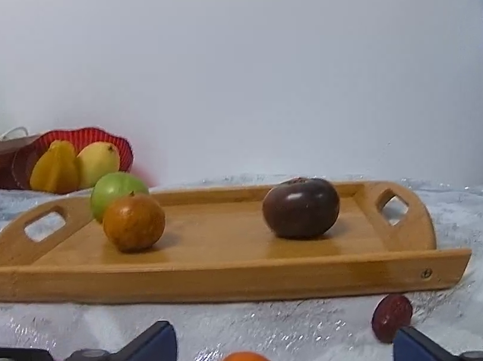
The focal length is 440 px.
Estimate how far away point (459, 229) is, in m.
0.413
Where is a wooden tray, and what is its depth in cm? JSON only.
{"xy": [249, 266], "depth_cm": 27.5}
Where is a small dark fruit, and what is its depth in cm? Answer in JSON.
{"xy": [395, 312], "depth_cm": 23.6}
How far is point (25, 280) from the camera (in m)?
0.277
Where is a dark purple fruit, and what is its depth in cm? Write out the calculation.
Pixel: (302, 207)
Opposite edges: (262, 208), (339, 208)
Size in the image = 339 − 262 = 77 px
Actual size ≈ 6.5 cm
Distance from the camera = focal length × actual size ÷ size in the image = 440 × 6.5 ÷ 77 = 37.1 cm
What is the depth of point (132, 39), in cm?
78.3
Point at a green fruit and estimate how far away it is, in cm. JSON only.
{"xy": [111, 186], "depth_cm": 39.4}
